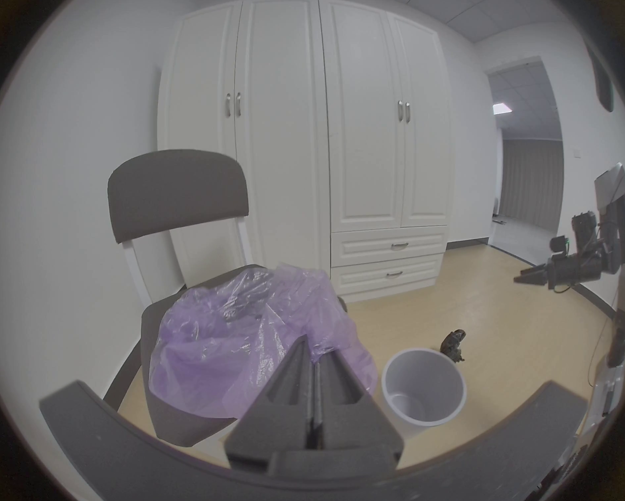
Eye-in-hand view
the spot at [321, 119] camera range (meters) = 0.631
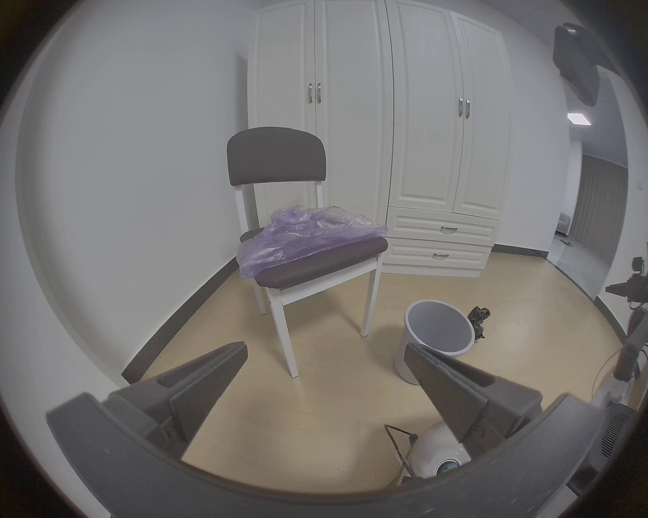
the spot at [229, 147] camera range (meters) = 0.476
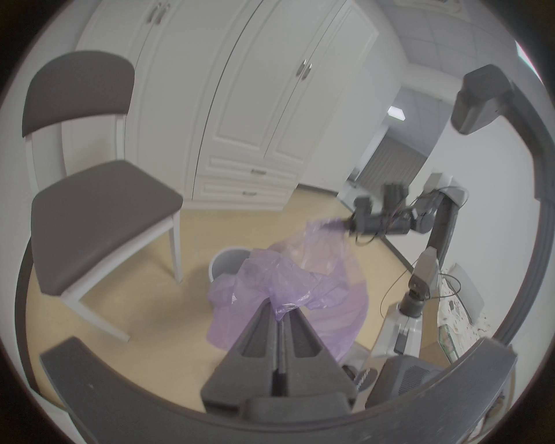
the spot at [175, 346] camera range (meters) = 0.373
